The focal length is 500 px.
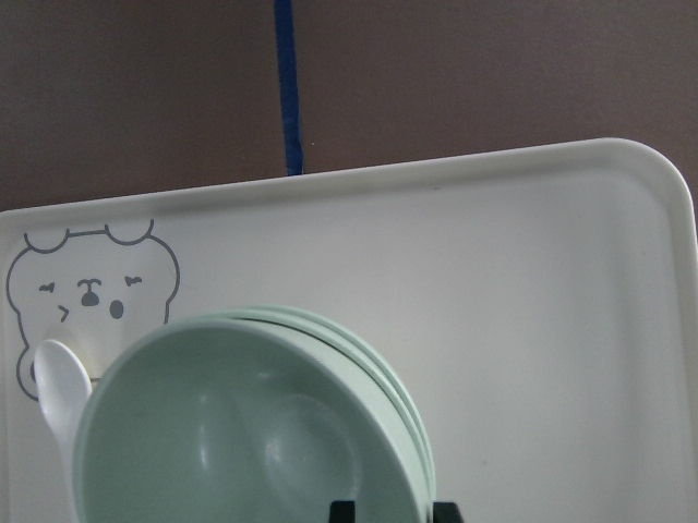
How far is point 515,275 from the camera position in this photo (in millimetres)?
240

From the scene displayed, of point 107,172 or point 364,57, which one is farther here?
point 107,172

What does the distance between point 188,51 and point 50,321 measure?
17.3cm

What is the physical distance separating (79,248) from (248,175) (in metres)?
0.11

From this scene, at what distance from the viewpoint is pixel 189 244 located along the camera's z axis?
275mm

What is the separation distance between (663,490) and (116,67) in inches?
13.99

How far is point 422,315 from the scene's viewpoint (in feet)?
0.81

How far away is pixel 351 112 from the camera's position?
0.26 meters

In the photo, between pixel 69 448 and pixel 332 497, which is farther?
pixel 69 448

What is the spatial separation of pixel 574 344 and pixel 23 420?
0.30 m

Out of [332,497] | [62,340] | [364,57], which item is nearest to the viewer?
[332,497]

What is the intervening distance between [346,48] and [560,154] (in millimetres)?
121

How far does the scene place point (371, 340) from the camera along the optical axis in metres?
0.25

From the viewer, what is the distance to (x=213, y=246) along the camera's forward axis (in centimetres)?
27.2

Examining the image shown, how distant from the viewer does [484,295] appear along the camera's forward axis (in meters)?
0.24

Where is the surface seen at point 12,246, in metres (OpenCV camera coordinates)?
(-0.200, -0.008, 0.297)

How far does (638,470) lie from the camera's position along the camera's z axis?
0.23 meters

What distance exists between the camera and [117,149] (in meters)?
0.29

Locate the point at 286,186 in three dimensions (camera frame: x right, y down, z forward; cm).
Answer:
(-3.3, -3.8, 26.2)

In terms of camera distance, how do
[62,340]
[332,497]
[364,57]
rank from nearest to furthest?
[332,497] < [364,57] < [62,340]

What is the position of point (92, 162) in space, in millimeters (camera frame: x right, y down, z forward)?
(-149, -56, 292)

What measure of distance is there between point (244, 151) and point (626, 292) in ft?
0.66

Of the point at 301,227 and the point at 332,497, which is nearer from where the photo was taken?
the point at 332,497
